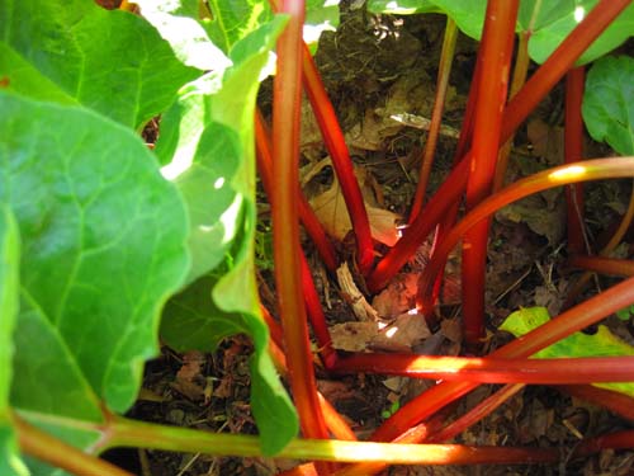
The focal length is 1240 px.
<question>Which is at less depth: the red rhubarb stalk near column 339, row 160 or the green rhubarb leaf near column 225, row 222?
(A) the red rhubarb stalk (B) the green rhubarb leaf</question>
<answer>B</answer>
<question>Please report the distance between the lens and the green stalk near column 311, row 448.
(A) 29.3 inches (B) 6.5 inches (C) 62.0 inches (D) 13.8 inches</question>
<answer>A</answer>
